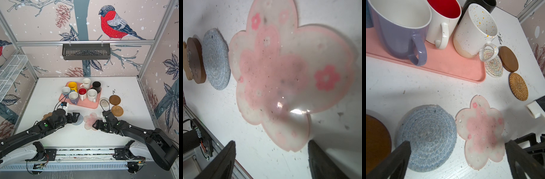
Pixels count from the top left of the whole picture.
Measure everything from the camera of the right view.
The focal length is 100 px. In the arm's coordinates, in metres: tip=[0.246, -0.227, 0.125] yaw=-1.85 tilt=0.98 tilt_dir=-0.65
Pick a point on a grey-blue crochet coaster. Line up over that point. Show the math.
Grey-blue crochet coaster: at (426, 136)
Where the gripper would land: (428, 140)
Offset right in the image ≈ -0.003 m
Offset up in the image ≈ 0.007 m
Image right, in the arm's axes = (cos(yaw), sin(yaw)) = (cos(-1.85), sin(-1.85)) = (-0.276, -0.961)
Image up, in the arm's axes = (-sin(yaw), cos(yaw)) = (0.961, -0.276)
Move = offset right × image right + offset up × image up = -0.003 × (-0.276, -0.961) + 0.007 × (0.961, -0.276) = (0.008, 0.001) m
New position = tip + move = (0.246, -0.227) + (0.008, 0.001) = (0.254, -0.226) m
Length of the move = √(0.008² + 0.001²) = 0.008 m
Lined up before moving (within 0.02 m)? 0.008 < 0.02, so yes
